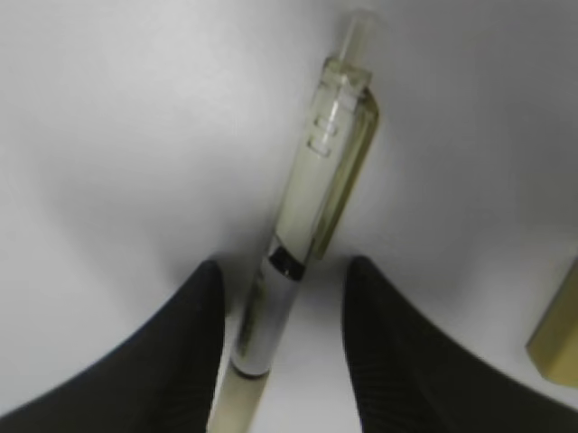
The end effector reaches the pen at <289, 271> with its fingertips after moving 0.0 inches to the right, 0.5 inches up and 0.4 inches back.
